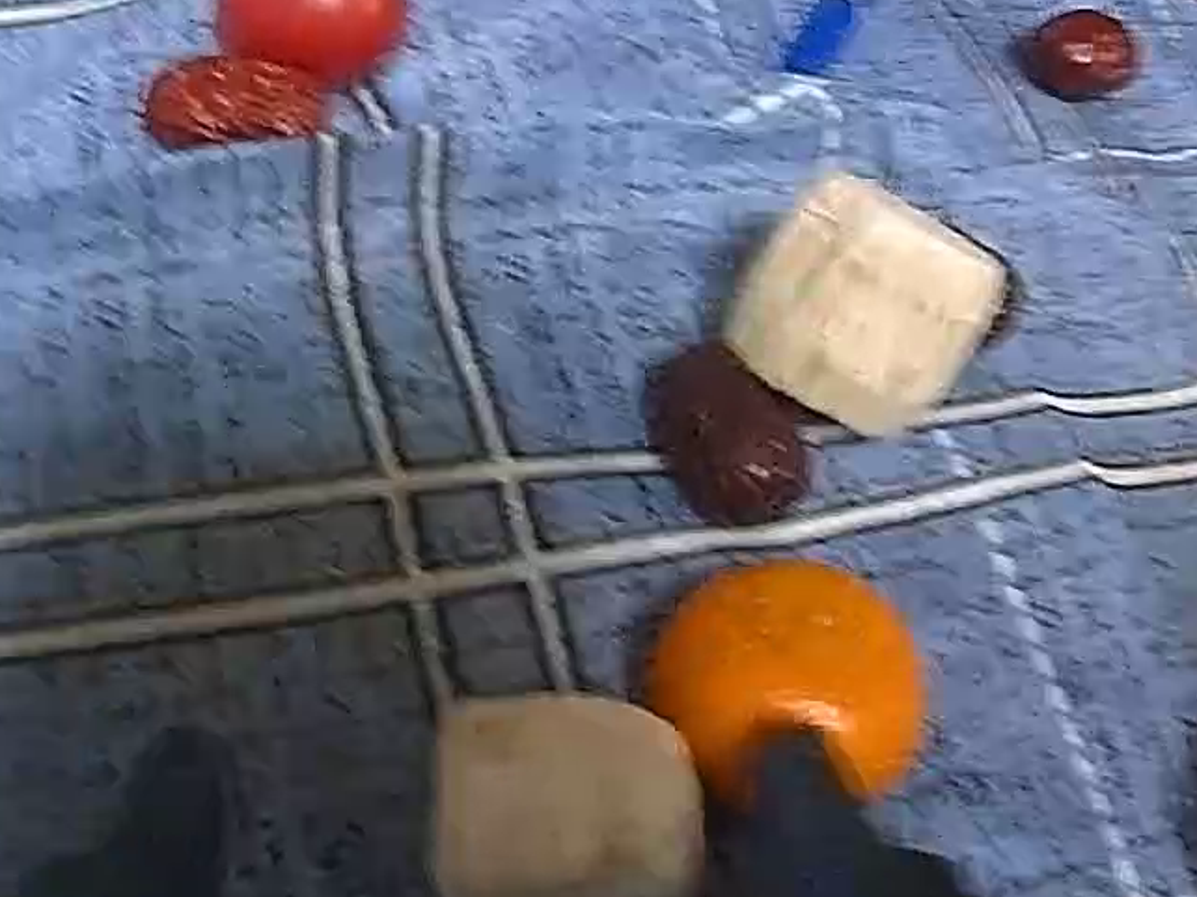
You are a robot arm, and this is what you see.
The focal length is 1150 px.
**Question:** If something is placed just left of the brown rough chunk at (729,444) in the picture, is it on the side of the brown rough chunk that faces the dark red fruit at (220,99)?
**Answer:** yes

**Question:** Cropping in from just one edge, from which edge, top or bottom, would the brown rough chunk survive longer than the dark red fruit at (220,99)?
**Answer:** top

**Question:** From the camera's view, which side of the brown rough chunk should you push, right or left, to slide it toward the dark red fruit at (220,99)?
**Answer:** right

